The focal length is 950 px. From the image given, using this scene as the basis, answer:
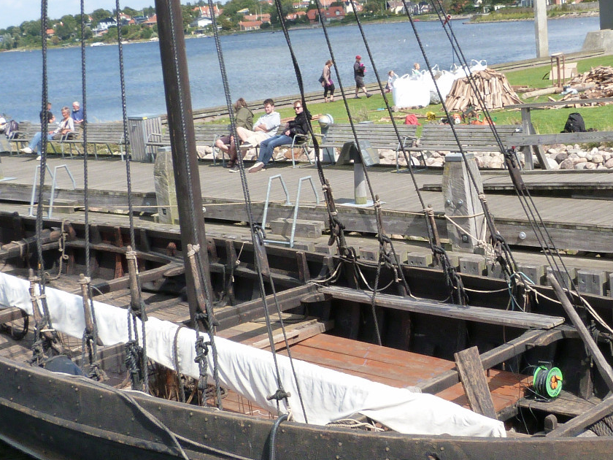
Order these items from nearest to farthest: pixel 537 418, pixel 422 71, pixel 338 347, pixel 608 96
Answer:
pixel 537 418 → pixel 338 347 → pixel 608 96 → pixel 422 71

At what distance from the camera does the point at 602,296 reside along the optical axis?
32.3ft

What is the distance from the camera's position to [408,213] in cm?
1368

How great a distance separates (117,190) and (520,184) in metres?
11.3

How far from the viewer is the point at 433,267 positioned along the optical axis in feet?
36.9

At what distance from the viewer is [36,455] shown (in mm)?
10968

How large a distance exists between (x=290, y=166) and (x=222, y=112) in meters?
10.3

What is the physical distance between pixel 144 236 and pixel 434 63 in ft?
154

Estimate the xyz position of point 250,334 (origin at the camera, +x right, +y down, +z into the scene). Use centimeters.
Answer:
(-59, 114, 1047)

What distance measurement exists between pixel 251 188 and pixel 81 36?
6.82 meters

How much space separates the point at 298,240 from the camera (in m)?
14.1

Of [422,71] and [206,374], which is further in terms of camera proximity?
[422,71]

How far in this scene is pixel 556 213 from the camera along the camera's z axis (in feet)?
45.3

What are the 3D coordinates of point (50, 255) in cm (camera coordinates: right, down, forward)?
(-413, 42, 1596)

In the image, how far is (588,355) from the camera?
8946 millimetres

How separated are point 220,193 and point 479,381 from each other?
1100 cm

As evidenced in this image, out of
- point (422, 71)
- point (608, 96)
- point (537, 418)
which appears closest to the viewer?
point (537, 418)

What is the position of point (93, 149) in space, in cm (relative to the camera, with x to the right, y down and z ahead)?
(-600, -229, 2771)

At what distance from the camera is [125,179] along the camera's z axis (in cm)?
2256

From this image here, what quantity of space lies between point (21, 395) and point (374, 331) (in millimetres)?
3843

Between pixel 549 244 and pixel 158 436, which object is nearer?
pixel 158 436

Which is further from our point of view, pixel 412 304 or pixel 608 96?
pixel 608 96

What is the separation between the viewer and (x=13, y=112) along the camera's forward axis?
7316cm
